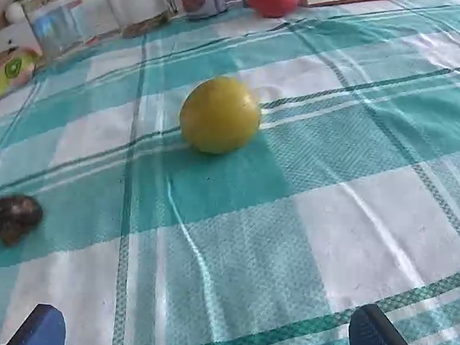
How wide does the yellow-green fruit @ (221, 115) measure?
1) 4.9 centimeters
2) 2.8 centimeters
1
depth from camera for the yellow-green fruit @ (221, 115)
1) 21.2 centimeters
2) 9.7 centimeters
1
